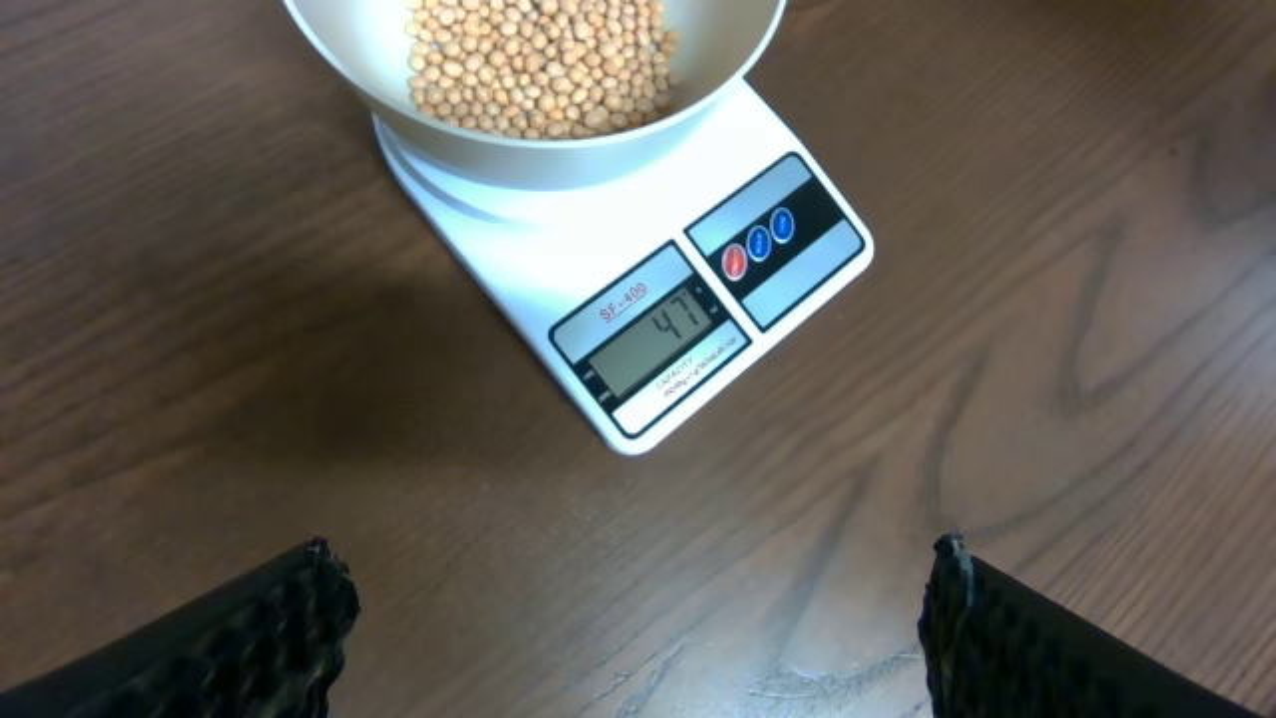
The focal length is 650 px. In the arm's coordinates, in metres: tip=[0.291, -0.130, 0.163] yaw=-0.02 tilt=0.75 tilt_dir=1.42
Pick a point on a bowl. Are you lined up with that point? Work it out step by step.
Bowl: at (579, 166)
Spot straight below the gripper: (588, 561)
Offset right in the picture ≈ -0.010 m
Offset up in the picture ≈ 0.121 m
Picture right, in the arm's axes = (cos(yaw), sin(yaw)) = (cos(-0.02), sin(-0.02)) = (1.000, -0.020)
Picture up, in the arm's axes = (-sin(yaw), cos(yaw)) = (0.020, 1.000)
Move = offset right · picture right + offset up · picture up = -0.010 · (1.000, -0.020) + 0.121 · (0.020, 1.000) = (-0.008, 0.121) m
Goal = tip + move = (0.291, -0.130) + (-0.008, 0.121) = (0.283, -0.009) m
Distance to move = √((-0.008)² + 0.121²) = 0.121 m
Lined up (within 0.02 m)? 0.121 ≥ 0.02, so no
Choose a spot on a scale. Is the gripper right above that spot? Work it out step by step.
Scale: at (652, 272)
Spot straight below the gripper: (588, 561)
Offset right in the picture ≈ 0.022 m
Offset up in the picture ≈ 0.115 m
Picture right, in the arm's axes = (cos(yaw), sin(yaw)) = (cos(-0.02), sin(-0.02)) = (1.000, -0.020)
Picture up, in the arm's axes = (-sin(yaw), cos(yaw)) = (0.020, 1.000)
Move = offset right · picture right + offset up · picture up = 0.022 · (1.000, -0.020) + 0.115 · (0.020, 1.000) = (0.024, 0.115) m
Goal = tip + move = (0.291, -0.130) + (0.024, 0.115) = (0.315, -0.015) m
Distance to move = √(0.024² + 0.115²) = 0.117 m
Lined up (within 0.02 m)? 0.117 ≥ 0.02, so no
